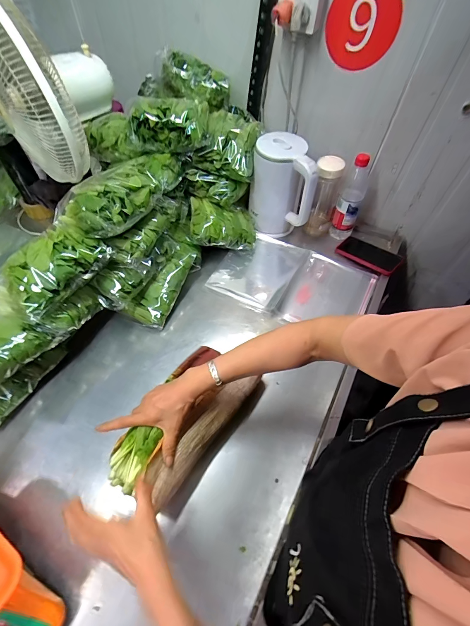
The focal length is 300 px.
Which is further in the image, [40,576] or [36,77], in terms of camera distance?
[36,77]

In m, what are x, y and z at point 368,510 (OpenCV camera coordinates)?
(0.101, 0.150, 0.225)

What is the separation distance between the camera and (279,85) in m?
0.665

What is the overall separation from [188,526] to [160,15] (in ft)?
3.903

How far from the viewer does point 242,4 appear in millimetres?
634

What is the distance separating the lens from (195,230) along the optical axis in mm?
754

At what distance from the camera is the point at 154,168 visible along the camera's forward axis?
0.690 metres

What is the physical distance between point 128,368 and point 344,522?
509 mm

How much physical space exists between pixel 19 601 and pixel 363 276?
853mm

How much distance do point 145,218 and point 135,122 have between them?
0.729ft

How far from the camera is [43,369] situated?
1.957 ft

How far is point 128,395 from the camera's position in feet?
1.991

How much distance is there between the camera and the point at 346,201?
30.22 inches

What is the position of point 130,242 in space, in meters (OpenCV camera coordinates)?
(-0.213, -0.145, 0.606)

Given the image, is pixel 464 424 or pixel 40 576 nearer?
pixel 464 424

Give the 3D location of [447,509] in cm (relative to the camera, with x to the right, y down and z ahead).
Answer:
(13.5, 12.5, 18.9)

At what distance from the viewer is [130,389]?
0.614m

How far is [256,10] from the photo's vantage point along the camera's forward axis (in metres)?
0.632

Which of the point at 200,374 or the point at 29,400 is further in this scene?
the point at 29,400

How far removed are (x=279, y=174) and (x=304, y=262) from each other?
23.6 centimetres

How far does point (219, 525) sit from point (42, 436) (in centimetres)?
36.2

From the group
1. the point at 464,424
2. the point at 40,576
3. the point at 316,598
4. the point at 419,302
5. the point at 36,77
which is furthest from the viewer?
the point at 419,302

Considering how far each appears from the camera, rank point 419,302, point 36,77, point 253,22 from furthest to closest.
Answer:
point 419,302 > point 253,22 > point 36,77
